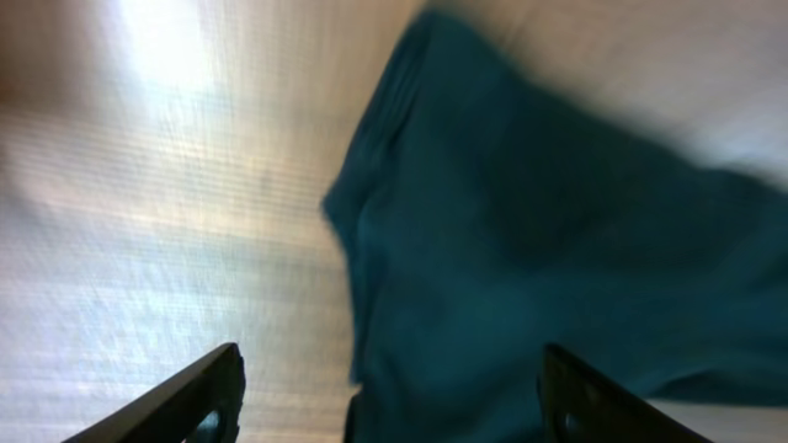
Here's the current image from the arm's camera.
Prompt: Along the gripper's pointing direction, how far is the fingertip plane from the cloth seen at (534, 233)? Roughly is fine.
Response: Approx. 0.07 meters.

Prompt: Estimate how far the cloth sits to the left or right of the gripper tips. Roughly is fine.
Response: Just about 0.06 meters to the right.

